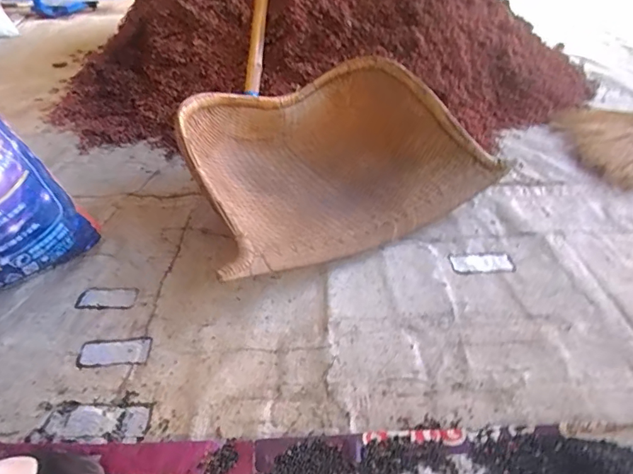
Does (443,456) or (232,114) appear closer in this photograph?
(443,456)

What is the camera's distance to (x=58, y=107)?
5.267 feet

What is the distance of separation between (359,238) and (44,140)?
3.411ft

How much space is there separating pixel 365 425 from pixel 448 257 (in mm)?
404

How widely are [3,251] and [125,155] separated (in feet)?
1.97

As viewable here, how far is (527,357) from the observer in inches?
27.84

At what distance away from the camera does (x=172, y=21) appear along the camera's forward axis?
143.2cm

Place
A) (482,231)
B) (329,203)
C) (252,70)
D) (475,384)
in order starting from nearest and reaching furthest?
(475,384) < (482,231) < (329,203) < (252,70)

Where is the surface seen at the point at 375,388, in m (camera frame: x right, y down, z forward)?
(0.089, 0.228, 0.683)

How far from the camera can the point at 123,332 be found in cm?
79.0

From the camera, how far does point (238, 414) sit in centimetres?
65.2

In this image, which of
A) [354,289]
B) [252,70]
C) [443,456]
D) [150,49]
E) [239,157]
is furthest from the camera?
[150,49]

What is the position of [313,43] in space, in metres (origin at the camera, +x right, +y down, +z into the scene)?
(-0.009, -0.563, 1.318)

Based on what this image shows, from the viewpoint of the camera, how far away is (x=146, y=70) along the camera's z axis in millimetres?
1502

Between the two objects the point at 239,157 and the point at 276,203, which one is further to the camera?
the point at 239,157

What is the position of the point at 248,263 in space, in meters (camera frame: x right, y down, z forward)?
(-0.121, 0.047, 0.801)

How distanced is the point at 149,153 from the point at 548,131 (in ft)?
3.78

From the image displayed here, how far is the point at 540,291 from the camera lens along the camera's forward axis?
810mm

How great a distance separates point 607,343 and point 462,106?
0.79 m

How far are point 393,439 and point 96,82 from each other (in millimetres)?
1562

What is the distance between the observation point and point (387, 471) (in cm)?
57.8

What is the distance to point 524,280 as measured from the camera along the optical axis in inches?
32.87

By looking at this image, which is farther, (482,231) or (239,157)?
(239,157)
